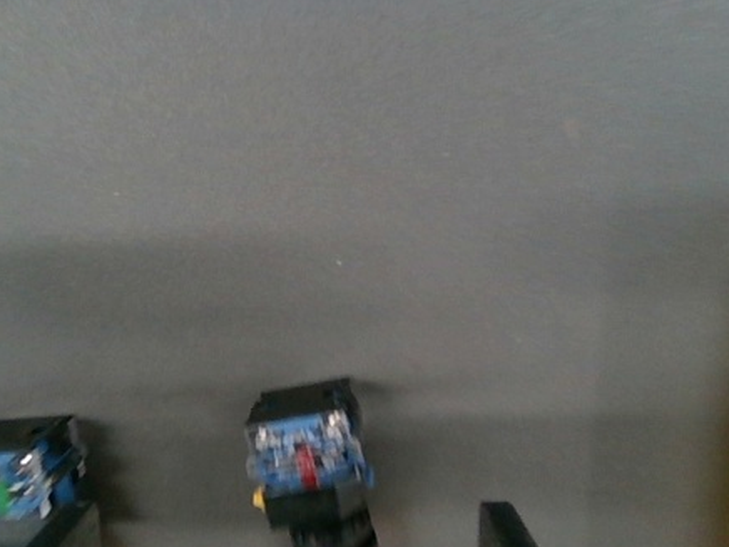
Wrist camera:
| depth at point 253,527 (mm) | 242 |
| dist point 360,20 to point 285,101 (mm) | 33 |
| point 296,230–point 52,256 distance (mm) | 86 |
